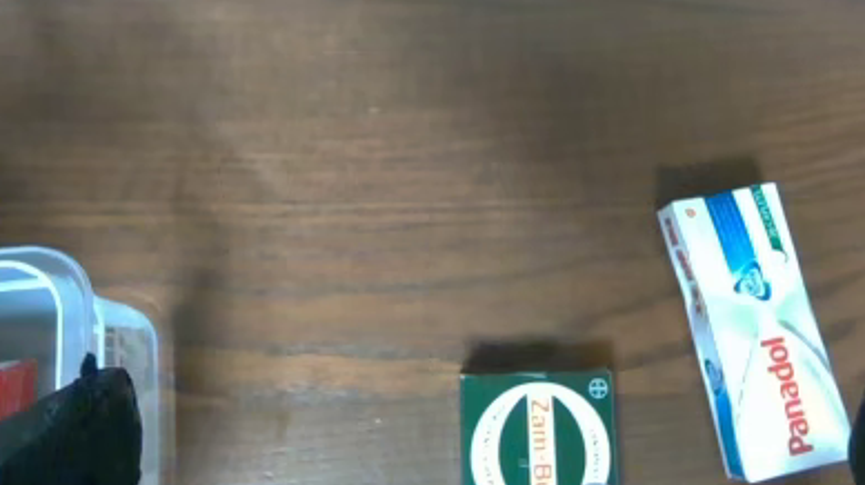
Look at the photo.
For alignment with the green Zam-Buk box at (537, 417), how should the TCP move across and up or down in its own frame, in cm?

To center the green Zam-Buk box at (537, 417) on the tool axis, the gripper moves 1.6 cm to the right and 14.0 cm down.

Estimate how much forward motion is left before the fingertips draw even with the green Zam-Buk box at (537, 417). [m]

It's 0.151 m.

